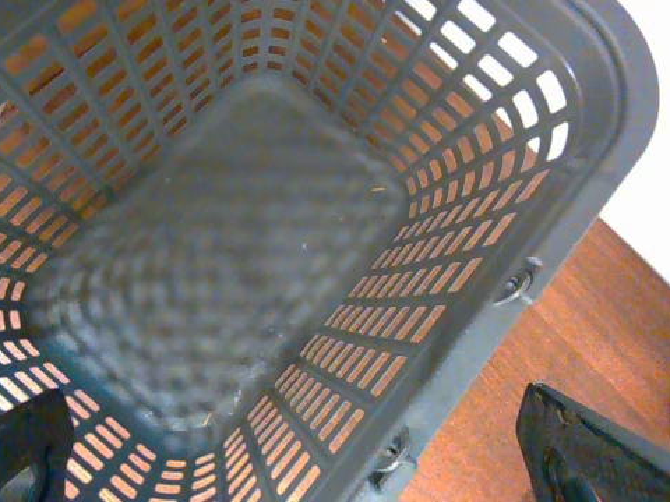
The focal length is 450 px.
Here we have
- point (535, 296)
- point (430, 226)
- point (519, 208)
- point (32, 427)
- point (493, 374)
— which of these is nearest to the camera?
point (32, 427)

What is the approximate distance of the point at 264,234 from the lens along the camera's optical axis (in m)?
0.457

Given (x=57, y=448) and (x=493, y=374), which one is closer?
(x=57, y=448)

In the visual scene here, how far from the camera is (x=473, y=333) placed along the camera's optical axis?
0.709ft

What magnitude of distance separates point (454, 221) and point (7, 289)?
1.218 feet

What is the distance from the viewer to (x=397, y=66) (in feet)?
1.216

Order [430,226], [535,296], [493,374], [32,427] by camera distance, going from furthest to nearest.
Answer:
1. [493,374]
2. [430,226]
3. [535,296]
4. [32,427]

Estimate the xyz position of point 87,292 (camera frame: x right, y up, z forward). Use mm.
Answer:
(-235, -39, 410)

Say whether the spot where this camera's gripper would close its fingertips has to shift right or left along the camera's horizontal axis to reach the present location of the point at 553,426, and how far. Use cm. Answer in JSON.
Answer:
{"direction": "right", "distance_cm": 4.7}

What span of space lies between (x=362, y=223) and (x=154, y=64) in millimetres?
247

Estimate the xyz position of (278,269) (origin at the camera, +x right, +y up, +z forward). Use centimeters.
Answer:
(-5.8, -1.9, 45.4)

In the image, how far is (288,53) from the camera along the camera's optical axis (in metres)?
0.444

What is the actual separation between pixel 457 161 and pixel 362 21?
13.9cm

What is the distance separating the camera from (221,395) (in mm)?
422

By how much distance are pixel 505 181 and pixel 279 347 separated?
0.254m

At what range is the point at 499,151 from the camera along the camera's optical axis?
1.143 ft

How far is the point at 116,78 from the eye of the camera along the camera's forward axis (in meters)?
0.313

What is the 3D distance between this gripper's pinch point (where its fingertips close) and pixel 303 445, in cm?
17.8

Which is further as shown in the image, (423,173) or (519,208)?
(423,173)

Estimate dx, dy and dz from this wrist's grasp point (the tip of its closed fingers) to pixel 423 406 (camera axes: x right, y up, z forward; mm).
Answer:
(48, -35, 110)

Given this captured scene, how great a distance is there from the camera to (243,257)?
1.472ft

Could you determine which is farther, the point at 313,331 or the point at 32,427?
the point at 313,331

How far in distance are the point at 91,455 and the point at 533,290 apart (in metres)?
0.316

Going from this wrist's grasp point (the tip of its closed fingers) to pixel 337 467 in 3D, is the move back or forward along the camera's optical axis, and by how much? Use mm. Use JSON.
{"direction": "forward", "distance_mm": 104}

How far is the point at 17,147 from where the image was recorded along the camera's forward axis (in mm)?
272

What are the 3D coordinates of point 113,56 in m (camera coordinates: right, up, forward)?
(-0.151, 0.133, 0.297)

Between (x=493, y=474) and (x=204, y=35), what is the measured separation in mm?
515
